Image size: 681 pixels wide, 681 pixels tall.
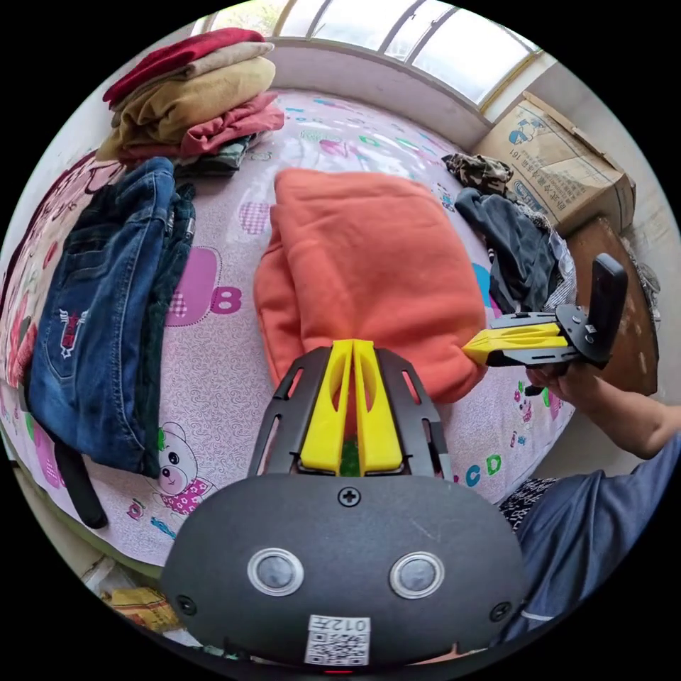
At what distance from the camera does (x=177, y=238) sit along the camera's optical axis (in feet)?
0.75

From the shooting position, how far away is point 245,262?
272 millimetres

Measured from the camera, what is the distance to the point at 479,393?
1.156ft

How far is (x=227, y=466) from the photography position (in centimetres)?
20.0

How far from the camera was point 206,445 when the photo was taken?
0.650 feet

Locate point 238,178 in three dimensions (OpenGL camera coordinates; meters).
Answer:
(-0.228, 0.370, -0.310)

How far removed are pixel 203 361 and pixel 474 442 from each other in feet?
1.58

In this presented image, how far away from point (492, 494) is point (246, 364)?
551mm

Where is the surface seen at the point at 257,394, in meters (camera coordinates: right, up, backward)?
(-0.106, -0.061, -0.235)

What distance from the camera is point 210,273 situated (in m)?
0.25

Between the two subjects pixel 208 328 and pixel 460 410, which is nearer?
pixel 208 328

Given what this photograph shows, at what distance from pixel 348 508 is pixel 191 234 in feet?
1.30

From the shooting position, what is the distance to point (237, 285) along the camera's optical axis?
10.27 inches

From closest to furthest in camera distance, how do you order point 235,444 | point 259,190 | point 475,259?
point 235,444
point 259,190
point 475,259

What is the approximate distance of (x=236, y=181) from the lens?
0.31 meters

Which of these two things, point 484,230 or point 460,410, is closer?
point 460,410

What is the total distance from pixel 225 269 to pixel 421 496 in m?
0.34

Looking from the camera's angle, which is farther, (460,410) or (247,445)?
(460,410)

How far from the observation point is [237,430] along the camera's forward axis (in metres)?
0.22

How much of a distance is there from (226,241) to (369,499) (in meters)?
0.37

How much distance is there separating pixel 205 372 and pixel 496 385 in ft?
1.85

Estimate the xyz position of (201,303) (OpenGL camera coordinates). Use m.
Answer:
(-0.200, 0.061, -0.240)

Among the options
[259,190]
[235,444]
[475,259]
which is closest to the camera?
[235,444]
